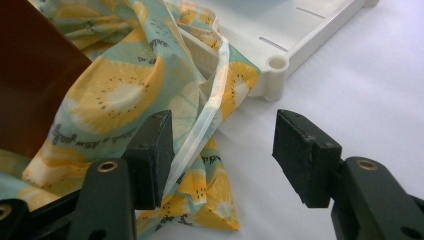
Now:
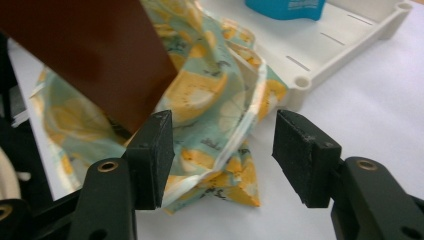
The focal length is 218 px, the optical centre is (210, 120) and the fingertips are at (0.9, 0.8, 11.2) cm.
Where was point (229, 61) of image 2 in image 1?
[168, 39]
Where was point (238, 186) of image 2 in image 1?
[206, 208]
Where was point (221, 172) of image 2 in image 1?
[172, 196]
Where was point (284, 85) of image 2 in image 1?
[255, 68]
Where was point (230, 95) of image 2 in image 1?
[177, 88]
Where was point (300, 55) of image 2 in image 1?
[273, 34]
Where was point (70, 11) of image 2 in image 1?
out of view
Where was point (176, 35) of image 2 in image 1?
[126, 26]
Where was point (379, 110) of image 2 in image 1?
[374, 89]
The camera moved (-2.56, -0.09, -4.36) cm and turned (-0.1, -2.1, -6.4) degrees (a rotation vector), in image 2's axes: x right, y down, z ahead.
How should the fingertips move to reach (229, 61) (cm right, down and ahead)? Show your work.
Same point in image 1: (168, 39)
Lens distortion: small
Without the rotation = (168, 39) rotated by (0.1, 2.1, 6.4) degrees = (185, 35)
Shift in x = 185 - 229 = -44 px
Pixels from centre = 185 - 210 = -25 px
Depth = (focal length * move right - pixels from centre * move ahead) / shift = (218 * (-2.56) - (-25) * (-4.36)) / (-44) = (-558.08 - 109) / (-44) = -667.08 / (-44) = 15.2 cm
Right of the camera = (x - centre x) * depth / focal length = (229 - 210) * 15.2 / 218 = 1.3 cm
Down from the camera = (y - centre y) * depth / focal length = (61 - 120) * 15.2 / 218 = -4.1 cm
Offset = (right, down, depth) - fingertips = (1.3, -4.1, 15.2) - (0.9, 0.8, 11.2) = (0.4, -4.9, 4.0) cm
Would the fingertips close on that exact spot? no
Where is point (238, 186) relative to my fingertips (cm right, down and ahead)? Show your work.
Same point in image 1: (206, 208)
Lens distortion: small
Without the rotation = (206, 208) rotated by (0.1, 2.1, 6.4) degrees = (204, 207)
Shift in x = 204 - 238 = -34 px
Pixels from centre = 204 - 210 = -6 px
Depth = (focal length * move right - pixels from centre * move ahead) / shift = (218 * (-2.56) - (-6) * (-4.36)) / (-34) = (-558.08 - 26.16) / (-34) = -584.24 / (-34) = 17.2 cm
Right of the camera = (x - centre x) * depth / focal length = (238 - 210) * 17.2 / 218 = 2.2 cm
Down from the camera = (y - centre y) * depth / focal length = (186 - 120) * 17.2 / 218 = 5.2 cm
Offset = (right, down, depth) - fingertips = (2.2, 5.2, 17.2) - (0.9, 0.8, 11.2) = (1.3, 4.4, 6.0) cm
Would the fingertips close on that exact spot? no
